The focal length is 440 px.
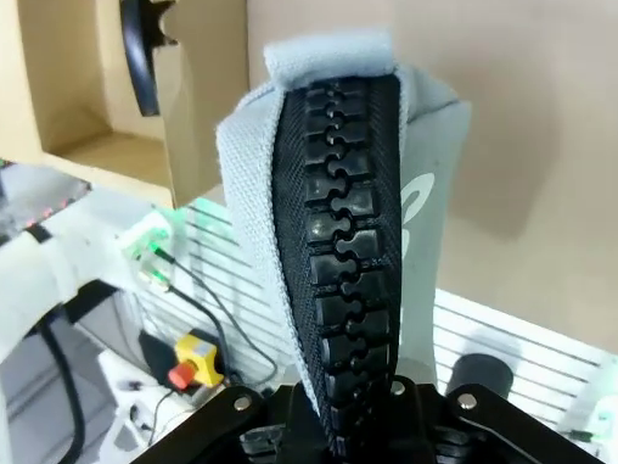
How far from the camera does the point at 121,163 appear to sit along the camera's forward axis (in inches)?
12.96

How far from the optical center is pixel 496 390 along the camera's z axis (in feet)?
1.501

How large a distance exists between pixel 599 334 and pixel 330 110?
10.87 inches

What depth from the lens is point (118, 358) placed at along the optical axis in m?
0.851

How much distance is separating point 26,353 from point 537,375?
11.482 feet

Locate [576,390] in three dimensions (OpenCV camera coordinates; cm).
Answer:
(31.7, 19.2, 44.3)

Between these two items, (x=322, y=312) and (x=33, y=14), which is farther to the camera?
(x=33, y=14)

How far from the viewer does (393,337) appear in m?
0.085

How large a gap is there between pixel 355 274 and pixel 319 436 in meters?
0.038

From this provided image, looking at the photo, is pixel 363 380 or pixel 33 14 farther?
pixel 33 14

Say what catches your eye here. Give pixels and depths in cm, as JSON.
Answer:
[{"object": "pouch", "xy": [426, 218], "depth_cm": 12.5}]

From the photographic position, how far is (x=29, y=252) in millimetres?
513

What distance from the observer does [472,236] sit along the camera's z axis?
27.8cm

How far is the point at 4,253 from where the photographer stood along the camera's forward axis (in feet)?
1.609

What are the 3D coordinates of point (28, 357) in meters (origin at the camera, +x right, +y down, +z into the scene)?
(-2.156, 0.955, 2.848)

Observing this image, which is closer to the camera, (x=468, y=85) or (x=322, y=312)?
(x=322, y=312)

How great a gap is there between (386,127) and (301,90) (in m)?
0.020

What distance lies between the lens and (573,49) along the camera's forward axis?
192mm
